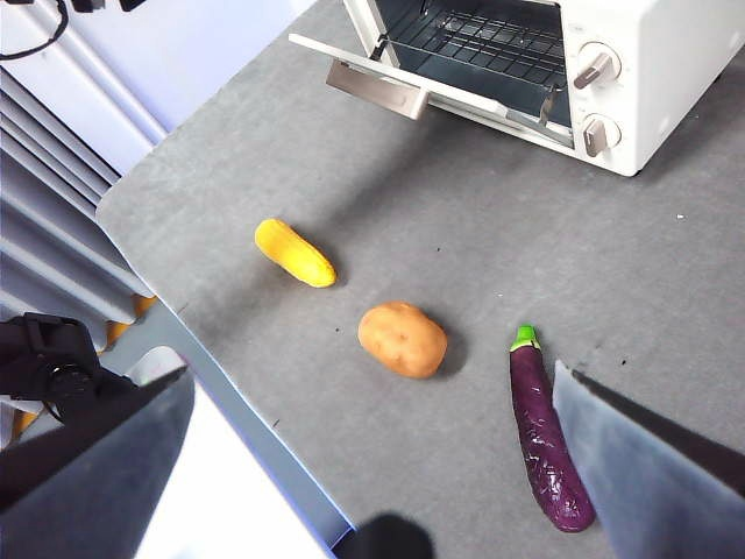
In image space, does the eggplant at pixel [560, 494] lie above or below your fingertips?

In the 2D image, the eggplant at pixel [560, 494] is below the fingertips.

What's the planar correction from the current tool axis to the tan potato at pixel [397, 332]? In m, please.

Go 0.015 metres right and 0.144 metres down.

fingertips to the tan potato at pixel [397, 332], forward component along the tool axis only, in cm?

Something like 30.6 centimetres.

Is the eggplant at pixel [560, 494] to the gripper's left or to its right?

For the eggplant at pixel [560, 494], it's right.

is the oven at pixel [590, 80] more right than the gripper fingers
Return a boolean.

True

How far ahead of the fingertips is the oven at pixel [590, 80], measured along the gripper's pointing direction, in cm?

Looks like 33.0 centimetres.

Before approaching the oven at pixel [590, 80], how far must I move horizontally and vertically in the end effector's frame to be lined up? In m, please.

It's 0.166 metres right and 0.067 metres up.

